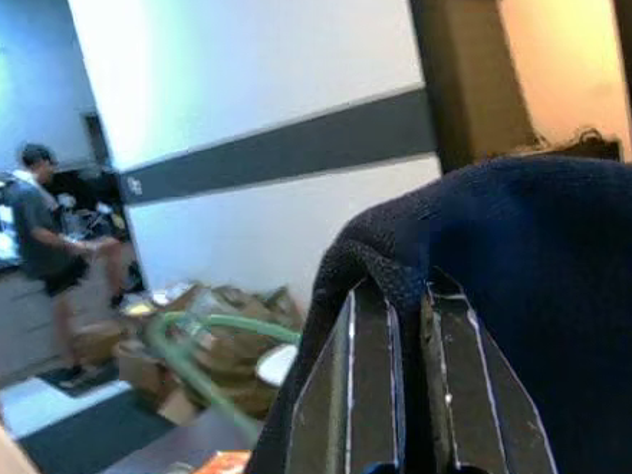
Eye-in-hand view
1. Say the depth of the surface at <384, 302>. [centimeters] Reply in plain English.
Seen from the camera, the surface at <384, 302> lies at a depth of 8.6 cm.
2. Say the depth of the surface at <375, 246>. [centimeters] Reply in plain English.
Seen from the camera, the surface at <375, 246> lies at a depth of 9.2 cm.
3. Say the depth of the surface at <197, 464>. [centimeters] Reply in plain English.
Seen from the camera, the surface at <197, 464> lies at a depth of 77.6 cm.
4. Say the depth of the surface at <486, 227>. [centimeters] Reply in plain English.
Seen from the camera, the surface at <486, 227> lies at a depth of 10.1 cm.
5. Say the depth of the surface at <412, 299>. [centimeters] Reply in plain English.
Seen from the camera, the surface at <412, 299> lies at a depth of 8.7 cm.
